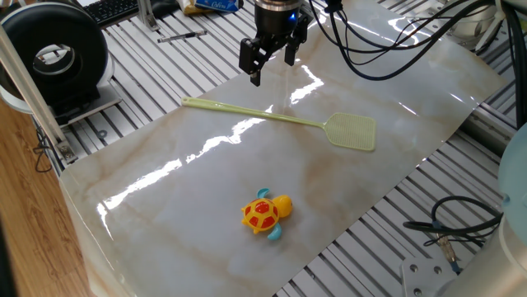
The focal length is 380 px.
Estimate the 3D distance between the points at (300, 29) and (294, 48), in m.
0.04
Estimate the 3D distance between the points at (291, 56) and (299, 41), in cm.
3.1
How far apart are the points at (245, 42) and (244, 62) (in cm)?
4.6
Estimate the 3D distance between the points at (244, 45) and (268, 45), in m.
0.05
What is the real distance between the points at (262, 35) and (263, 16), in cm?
3.6
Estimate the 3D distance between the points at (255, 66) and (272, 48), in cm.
4.3
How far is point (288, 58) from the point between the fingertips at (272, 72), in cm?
4.5
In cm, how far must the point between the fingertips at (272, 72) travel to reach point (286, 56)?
4.5
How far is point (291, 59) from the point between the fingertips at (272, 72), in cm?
4.6
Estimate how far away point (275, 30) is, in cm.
62.8
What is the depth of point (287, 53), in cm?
74.8
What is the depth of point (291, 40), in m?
0.69
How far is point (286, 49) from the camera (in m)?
0.74
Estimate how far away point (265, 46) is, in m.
0.66
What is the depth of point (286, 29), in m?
0.63
